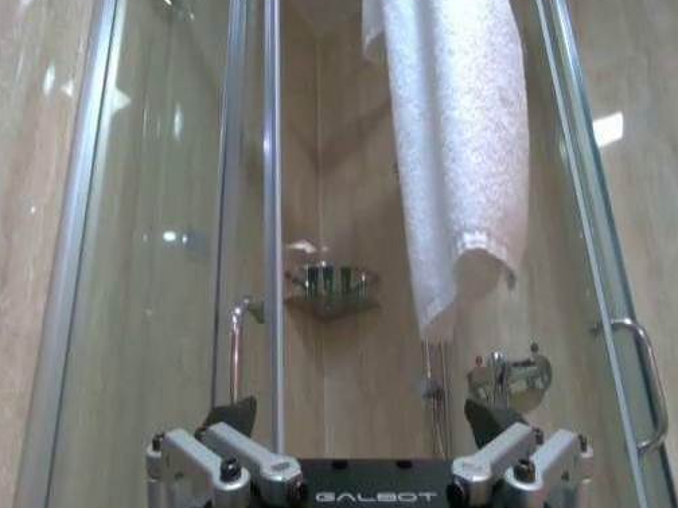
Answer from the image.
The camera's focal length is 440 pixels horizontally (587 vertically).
Need the closer of the spot at pixel x=380, y=374 and the spot at pixel x=564, y=153 to the camera.
The spot at pixel x=564, y=153.
What's the range from the camera to the spot at pixel x=116, y=20?
943 mm.
what is distance between the spot at pixel x=397, y=264 and the spot at pixel x=264, y=8
807 mm.
Which of the two, the spot at pixel x=3, y=11 or the spot at pixel x=367, y=430, is further from the camera?
The spot at pixel x=367, y=430.
Range to the spot at pixel x=264, y=8?
696 mm.
How far back from the lens is the spot at pixel x=397, y=264?
1375 mm.
